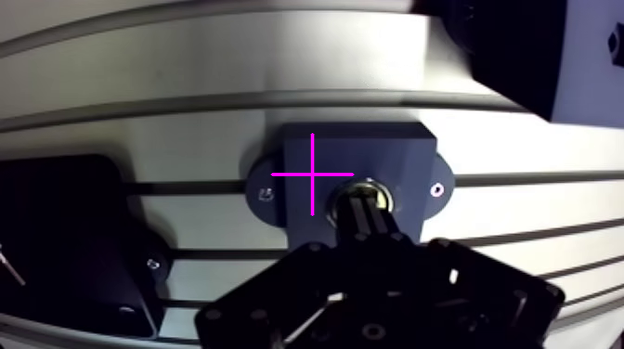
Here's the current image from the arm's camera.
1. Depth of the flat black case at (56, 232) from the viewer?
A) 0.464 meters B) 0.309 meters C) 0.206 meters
C
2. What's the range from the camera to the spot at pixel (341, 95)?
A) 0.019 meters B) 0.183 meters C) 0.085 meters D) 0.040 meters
B
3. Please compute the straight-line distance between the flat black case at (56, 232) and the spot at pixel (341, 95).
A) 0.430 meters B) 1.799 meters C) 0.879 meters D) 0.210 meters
D
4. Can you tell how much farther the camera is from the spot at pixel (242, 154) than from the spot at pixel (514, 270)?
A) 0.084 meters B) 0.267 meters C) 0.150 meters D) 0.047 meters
A
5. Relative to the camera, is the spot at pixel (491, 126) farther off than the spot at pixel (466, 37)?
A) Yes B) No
A
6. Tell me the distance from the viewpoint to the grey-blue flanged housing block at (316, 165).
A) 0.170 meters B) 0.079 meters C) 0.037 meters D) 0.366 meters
A
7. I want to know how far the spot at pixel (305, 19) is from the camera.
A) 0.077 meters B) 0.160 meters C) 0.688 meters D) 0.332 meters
B
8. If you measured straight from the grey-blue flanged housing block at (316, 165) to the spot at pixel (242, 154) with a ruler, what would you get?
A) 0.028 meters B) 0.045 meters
B
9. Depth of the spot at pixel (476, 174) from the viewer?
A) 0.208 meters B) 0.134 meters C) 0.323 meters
A
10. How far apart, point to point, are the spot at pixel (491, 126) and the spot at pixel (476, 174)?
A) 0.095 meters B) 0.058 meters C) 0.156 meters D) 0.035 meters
D
